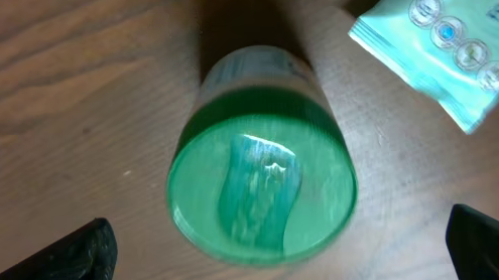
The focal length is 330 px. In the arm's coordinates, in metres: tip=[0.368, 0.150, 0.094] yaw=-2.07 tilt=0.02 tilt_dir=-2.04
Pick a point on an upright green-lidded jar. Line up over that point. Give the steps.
Upright green-lidded jar: at (260, 177)
Going straight down, the gripper lands at: (272, 203)
Gap right in the image ≈ -0.004 m
Gap up in the image ≈ 0.011 m
Image right, in the arm's axes = (cos(yaw), sin(yaw)) = (cos(-2.07), sin(-2.07)) = (-0.479, -0.878)
Image up, in the arm's axes = (-sin(yaw), cos(yaw)) = (0.878, -0.479)
Move = gap right · image right + gap up · image up = -0.004 · (-0.479, -0.878) + 0.011 · (0.878, -0.479) = (0.012, -0.002) m
New position = tip + move = (0.368, 0.150) + (0.012, -0.002) = (0.380, 0.148) m
Distance to move = √(0.012² + (-0.002)²) = 0.012 m
Lined up before moving (within 0.02 m)? 0.012 < 0.02, so yes
